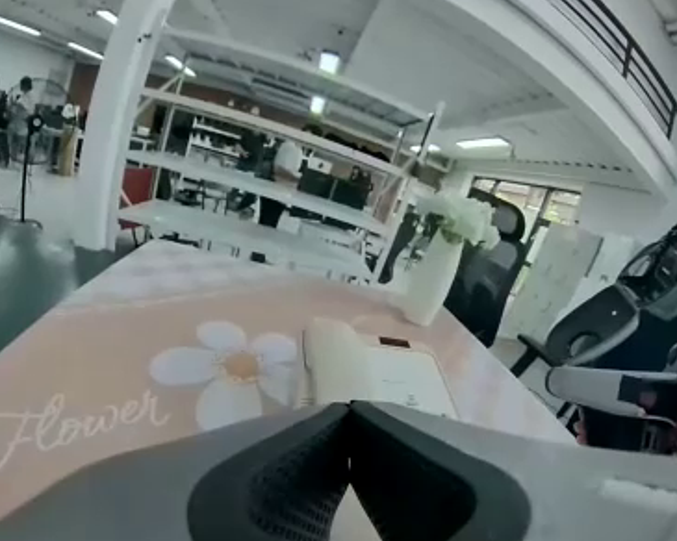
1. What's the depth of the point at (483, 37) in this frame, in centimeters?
About 151.4 cm
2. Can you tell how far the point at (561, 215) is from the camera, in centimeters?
About 364.4 cm
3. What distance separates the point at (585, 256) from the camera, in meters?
About 2.734 m
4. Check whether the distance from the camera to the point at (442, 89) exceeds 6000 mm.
No
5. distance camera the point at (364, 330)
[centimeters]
About 45.6 cm
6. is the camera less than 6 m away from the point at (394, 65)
Yes
